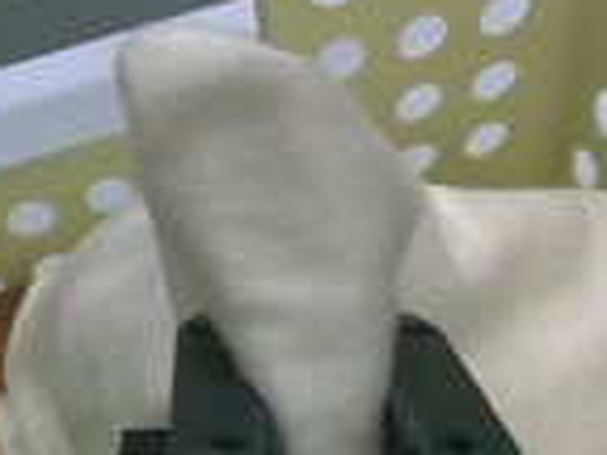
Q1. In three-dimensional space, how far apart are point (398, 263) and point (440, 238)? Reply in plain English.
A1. Approximately 3.1 centimeters.

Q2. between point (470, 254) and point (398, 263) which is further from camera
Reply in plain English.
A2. Looks like point (470, 254).

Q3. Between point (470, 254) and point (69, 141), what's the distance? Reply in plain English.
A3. Roughly 12.7 centimeters.

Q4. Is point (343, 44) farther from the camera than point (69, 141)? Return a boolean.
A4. false

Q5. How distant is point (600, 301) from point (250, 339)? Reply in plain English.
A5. Straight line: 7.5 centimeters.

